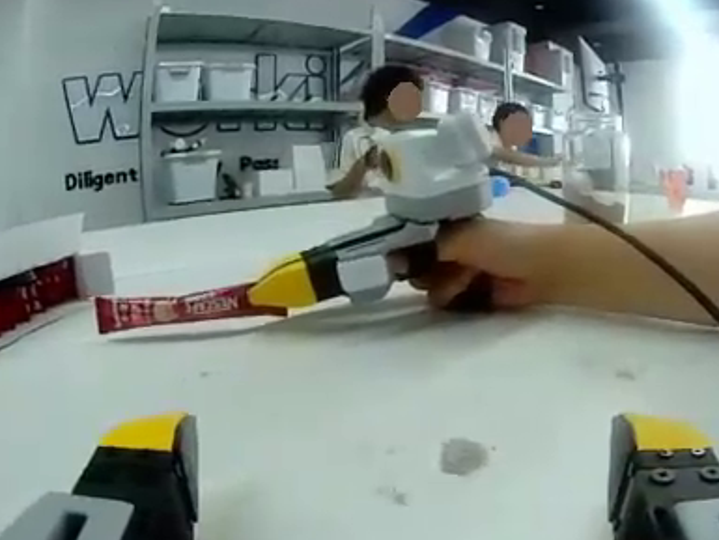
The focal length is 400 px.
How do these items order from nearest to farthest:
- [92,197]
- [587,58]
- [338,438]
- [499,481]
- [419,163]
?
[499,481]
[338,438]
[419,163]
[587,58]
[92,197]

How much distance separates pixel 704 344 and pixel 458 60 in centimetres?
361.6

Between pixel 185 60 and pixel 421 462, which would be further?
pixel 185 60

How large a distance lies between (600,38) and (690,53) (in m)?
1.322

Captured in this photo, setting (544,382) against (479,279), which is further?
(479,279)

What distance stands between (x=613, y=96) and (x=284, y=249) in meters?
2.106

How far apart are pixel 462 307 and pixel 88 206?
2869 mm

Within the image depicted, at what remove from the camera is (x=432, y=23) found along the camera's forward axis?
3.549 m

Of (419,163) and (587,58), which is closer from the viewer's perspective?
(419,163)

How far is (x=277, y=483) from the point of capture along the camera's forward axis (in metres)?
0.152

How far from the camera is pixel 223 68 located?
209.8cm

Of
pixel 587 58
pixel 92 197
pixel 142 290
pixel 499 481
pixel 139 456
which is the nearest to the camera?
pixel 139 456

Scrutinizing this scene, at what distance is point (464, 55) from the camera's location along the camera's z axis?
3.115 meters

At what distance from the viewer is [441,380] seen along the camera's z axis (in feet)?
0.745

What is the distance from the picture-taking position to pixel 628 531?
5.7 cm

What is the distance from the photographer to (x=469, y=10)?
143.97 inches

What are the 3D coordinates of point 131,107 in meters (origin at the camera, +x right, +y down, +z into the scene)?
(-1.679, -1.095, 2.312)

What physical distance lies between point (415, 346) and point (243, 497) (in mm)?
167

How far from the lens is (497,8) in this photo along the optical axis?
11.820 feet

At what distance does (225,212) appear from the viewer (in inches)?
88.06

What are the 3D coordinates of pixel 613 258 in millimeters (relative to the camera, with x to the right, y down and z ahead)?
(185, -6, 247)

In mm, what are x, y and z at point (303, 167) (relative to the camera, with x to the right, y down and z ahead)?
(-366, -640, 2430)

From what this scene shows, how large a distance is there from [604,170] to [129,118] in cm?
292.1
